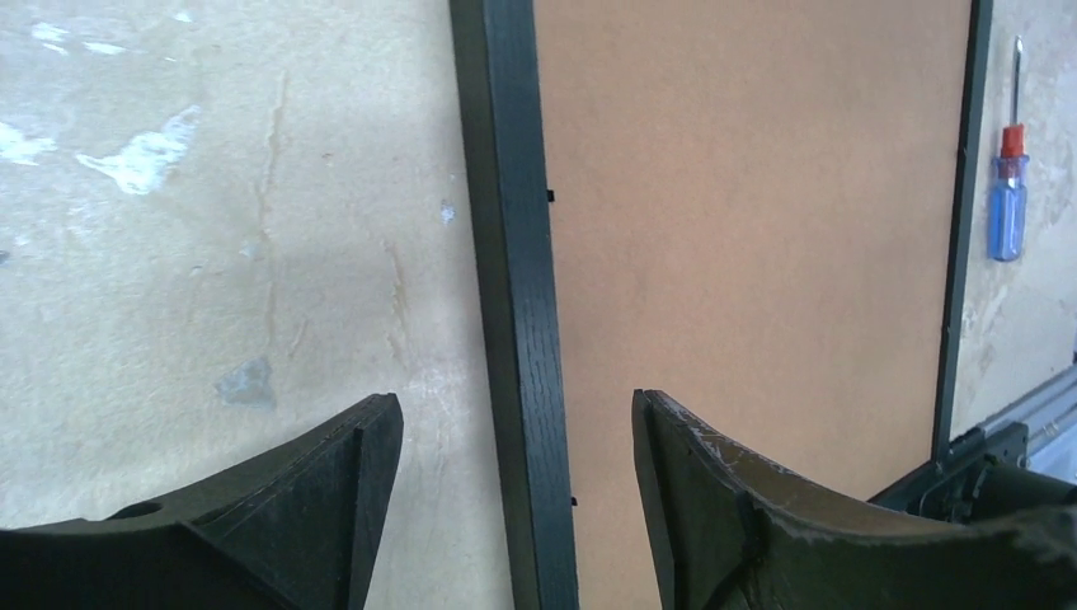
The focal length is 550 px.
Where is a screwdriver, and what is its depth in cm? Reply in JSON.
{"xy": [1011, 162], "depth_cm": 40.3}
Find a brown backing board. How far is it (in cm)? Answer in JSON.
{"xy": [753, 120], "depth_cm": 24.3}
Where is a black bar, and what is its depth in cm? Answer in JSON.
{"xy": [536, 515], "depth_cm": 20.4}
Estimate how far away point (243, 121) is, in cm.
15.7
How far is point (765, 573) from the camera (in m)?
0.07
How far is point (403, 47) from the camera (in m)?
0.18
